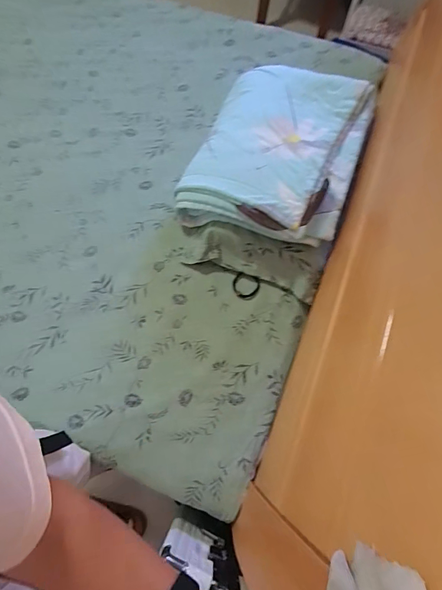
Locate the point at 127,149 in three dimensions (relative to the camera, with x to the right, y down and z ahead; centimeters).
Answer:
(-29.7, -46.0, 111.0)

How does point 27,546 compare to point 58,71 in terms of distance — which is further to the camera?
point 58,71

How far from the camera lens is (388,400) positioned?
40.3 cm

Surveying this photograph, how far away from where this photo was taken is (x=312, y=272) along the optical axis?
0.907 meters

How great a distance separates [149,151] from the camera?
1.121 m

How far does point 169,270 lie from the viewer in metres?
0.978

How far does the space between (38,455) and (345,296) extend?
1.836 ft

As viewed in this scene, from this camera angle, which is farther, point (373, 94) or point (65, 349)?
point (373, 94)

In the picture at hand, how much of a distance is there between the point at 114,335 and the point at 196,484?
1.334ft

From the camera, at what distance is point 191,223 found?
3.326ft

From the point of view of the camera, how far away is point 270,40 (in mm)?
1229

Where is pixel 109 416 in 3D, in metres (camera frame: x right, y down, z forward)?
(-0.264, 0.286, 0.830)

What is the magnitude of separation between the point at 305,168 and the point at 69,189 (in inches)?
26.80

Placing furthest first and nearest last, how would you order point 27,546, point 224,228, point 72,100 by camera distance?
point 72,100 > point 224,228 > point 27,546

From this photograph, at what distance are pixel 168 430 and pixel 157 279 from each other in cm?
39.2

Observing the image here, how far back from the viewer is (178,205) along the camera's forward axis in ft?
3.098

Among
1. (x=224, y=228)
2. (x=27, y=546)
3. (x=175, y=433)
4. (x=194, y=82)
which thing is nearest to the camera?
(x=27, y=546)

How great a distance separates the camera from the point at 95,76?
1134mm

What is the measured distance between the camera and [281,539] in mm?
739

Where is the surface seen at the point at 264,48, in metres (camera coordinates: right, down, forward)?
(0.156, -0.874, 1.247)

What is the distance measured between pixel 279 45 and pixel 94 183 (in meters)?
0.825

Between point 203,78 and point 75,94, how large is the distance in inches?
17.11

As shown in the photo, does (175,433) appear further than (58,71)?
No
